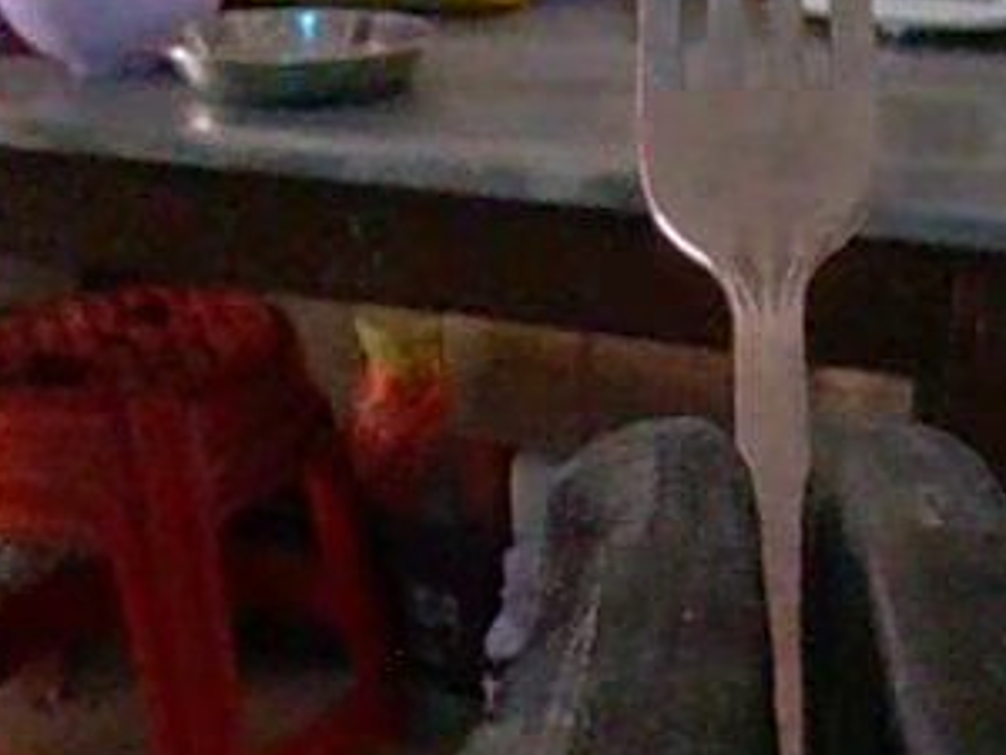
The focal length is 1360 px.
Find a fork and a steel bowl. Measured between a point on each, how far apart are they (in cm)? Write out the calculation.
Fork: at (756, 115), depth ~ 12.5 cm
Steel bowl: at (263, 65), depth ~ 71.9 cm
Gap in the image plane ~ 27.7 cm
Depth gap = 71.9 - 12.5 = 59.4 cm
Total distance = sqrt(gap in the image plane**2 + depth gap**2) = sqrt(27.7**2 + 59.4**2) = 65.5 cm
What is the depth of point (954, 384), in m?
0.648
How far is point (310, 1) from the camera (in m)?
1.006
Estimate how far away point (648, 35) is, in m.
0.131
